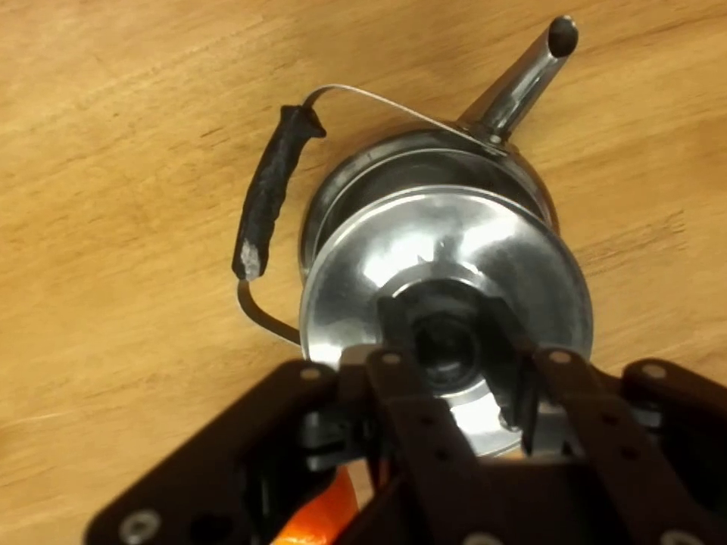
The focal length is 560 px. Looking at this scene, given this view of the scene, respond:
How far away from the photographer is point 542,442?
12.5cm

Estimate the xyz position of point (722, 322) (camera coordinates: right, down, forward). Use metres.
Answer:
(0.196, 0.027, 0.308)

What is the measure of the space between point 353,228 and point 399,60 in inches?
5.01

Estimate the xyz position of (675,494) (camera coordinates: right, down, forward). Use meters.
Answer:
(0.043, 0.031, 0.078)

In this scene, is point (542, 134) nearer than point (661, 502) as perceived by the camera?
No

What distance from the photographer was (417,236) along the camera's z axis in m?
0.176

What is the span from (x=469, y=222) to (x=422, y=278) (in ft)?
0.075

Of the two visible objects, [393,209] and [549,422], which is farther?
[393,209]

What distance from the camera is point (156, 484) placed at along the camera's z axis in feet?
0.282

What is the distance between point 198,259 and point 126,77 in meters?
0.097

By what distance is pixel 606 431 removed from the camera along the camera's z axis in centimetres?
9.6

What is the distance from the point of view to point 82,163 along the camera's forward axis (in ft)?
0.930

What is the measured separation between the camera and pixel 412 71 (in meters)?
0.269

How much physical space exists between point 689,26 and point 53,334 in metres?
0.365

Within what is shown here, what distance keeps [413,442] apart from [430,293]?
0.085 metres

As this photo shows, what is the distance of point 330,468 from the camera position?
12.0 cm

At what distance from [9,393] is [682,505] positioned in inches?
14.18

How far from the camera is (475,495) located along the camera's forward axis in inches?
3.02

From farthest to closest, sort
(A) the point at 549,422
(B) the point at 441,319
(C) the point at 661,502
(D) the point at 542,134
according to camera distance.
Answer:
1. (D) the point at 542,134
2. (B) the point at 441,319
3. (A) the point at 549,422
4. (C) the point at 661,502

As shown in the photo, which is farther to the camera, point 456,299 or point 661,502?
point 456,299

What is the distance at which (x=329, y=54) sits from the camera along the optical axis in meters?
0.267

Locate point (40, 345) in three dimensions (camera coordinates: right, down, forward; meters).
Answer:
(-0.187, 0.042, 0.317)

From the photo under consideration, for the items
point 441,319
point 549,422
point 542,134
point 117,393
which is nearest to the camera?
point 549,422
